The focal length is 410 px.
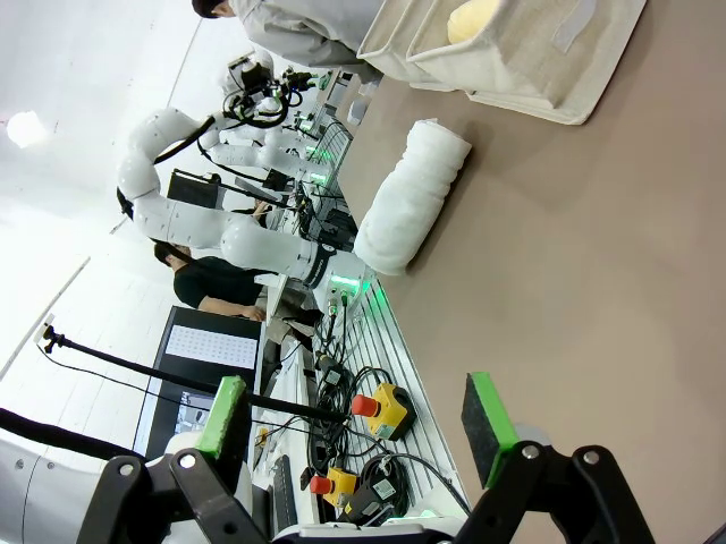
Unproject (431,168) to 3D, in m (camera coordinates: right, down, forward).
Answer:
(0.084, -0.138, 0.487)

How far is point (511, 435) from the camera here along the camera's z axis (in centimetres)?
10.9

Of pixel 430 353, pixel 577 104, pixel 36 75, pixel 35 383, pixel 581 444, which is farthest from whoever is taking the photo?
pixel 36 75

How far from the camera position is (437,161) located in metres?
0.48

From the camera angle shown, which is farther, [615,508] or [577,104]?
[577,104]

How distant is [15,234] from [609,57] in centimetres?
504.7

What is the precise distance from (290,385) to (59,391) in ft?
7.67

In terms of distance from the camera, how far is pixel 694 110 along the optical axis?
210 millimetres

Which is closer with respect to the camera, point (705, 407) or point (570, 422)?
point (705, 407)

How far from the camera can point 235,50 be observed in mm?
3820

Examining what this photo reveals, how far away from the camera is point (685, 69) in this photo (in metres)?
0.22

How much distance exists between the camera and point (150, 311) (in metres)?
3.56

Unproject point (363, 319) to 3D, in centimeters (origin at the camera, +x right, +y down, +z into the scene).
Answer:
(0.0, 10.1, 106.5)

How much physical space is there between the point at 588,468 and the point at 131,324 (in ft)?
12.81

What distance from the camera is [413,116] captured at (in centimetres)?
76.4

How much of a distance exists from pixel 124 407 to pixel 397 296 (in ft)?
9.66

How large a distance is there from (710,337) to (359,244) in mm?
446

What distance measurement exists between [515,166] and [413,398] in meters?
0.47

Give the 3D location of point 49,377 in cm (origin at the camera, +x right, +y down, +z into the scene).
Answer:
(-244.9, 76.0, 245.3)

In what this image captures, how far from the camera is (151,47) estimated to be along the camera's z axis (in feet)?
11.63

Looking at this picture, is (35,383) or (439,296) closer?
(439,296)

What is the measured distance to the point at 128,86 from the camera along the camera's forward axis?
3.69m

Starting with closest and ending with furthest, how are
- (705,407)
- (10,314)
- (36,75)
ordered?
(705,407), (10,314), (36,75)
